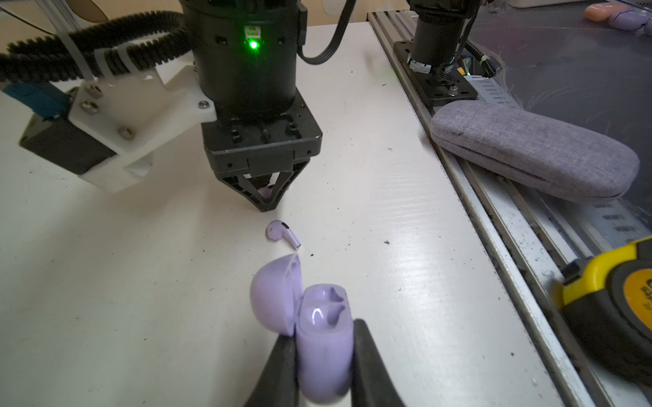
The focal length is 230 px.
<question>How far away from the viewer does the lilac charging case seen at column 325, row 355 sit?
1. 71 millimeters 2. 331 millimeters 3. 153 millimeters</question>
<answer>1</answer>
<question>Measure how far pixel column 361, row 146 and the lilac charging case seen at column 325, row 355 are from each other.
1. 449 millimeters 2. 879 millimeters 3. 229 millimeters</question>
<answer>3</answer>
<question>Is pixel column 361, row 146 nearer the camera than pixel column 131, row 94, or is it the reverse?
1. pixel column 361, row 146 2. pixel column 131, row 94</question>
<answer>2</answer>
